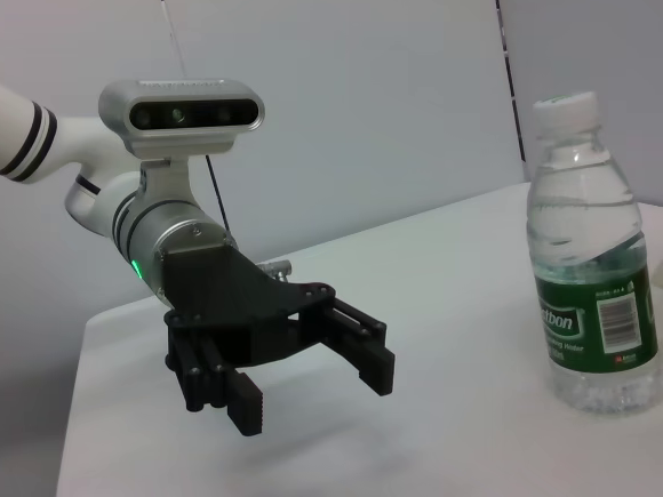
If the photo is cropped starting at the upper edge, would the bottle near <585, 223> be removed before the white cap near <567, 114>? no
Reading the image from its top edge downward, does the bottle near <585, 223> come after the white cap near <567, 114>? yes
